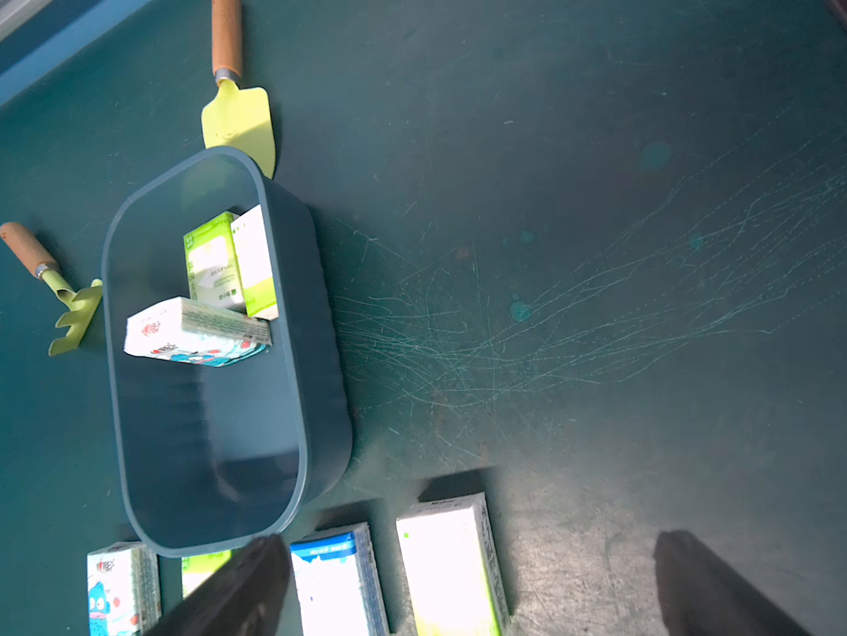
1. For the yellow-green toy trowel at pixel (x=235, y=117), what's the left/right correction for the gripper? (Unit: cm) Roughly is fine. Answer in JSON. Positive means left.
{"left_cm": 20}
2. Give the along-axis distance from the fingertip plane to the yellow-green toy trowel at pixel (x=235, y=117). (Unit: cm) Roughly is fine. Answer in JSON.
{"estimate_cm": 32}
